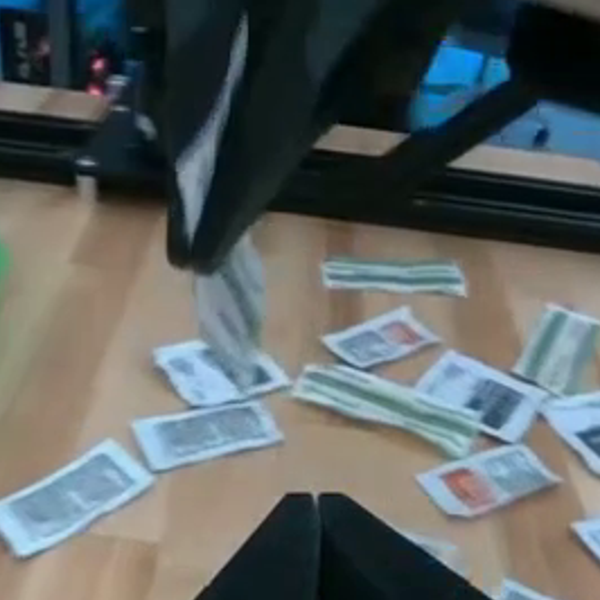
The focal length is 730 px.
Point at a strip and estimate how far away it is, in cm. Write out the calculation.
Location: (346, 389)
Edges: (302, 374), (475, 438)
Span in the image = sqrt((475 - 302)^2 + (438 - 374)^2) = 184 px
True span: about 8.9 cm
Distance from the camera = focal length * true span / span in the image = 730 * 8.9 / 184 = 35.3 cm
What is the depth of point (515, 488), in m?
0.321
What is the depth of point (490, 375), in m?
0.383
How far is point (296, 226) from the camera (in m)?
0.496
